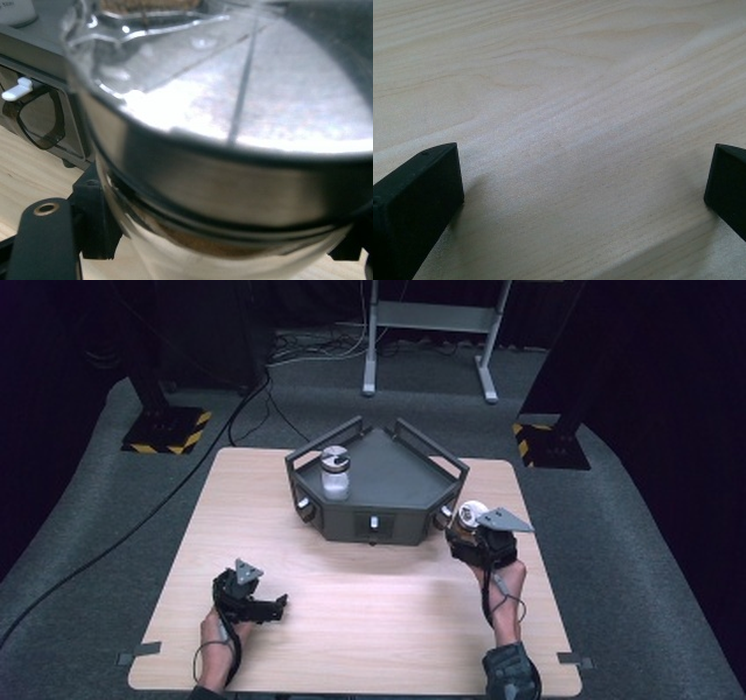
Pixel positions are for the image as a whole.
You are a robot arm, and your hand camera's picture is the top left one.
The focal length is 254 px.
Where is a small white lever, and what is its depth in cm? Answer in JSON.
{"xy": [16, 90], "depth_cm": 17.2}
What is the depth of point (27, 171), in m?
0.255
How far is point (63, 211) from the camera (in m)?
0.060
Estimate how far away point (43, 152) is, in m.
0.276
